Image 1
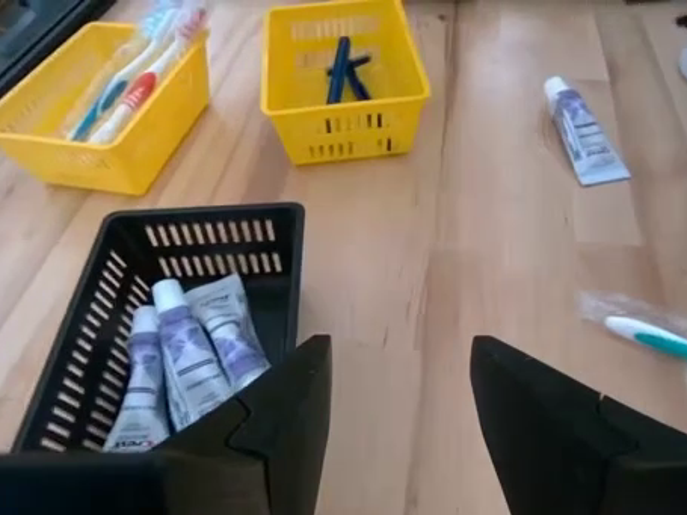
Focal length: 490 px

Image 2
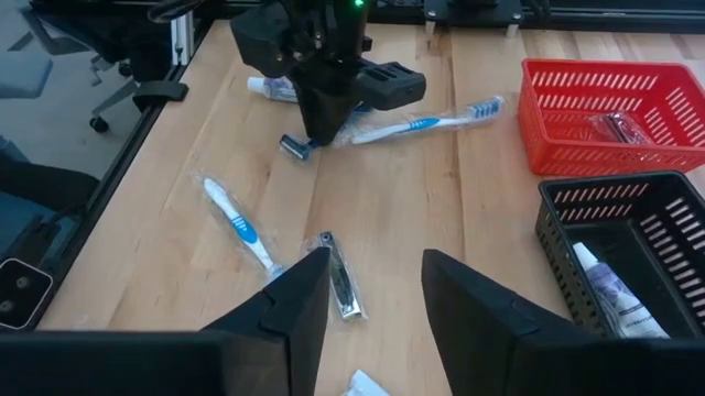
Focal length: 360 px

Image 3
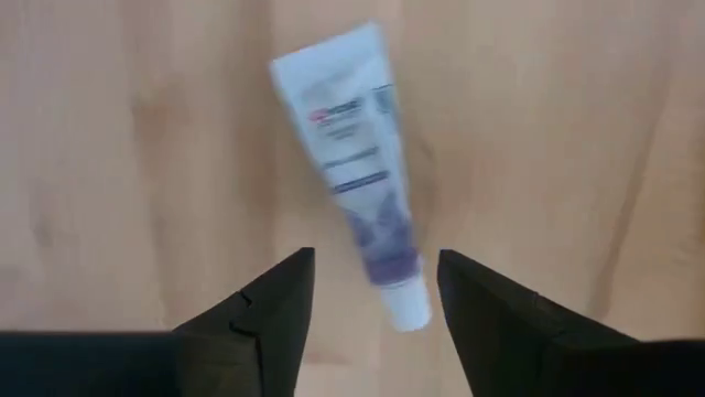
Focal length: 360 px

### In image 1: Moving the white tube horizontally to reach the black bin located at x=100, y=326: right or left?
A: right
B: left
B

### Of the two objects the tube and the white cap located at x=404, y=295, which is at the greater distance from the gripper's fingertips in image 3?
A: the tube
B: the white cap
A

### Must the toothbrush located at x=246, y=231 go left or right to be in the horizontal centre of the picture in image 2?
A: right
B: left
A

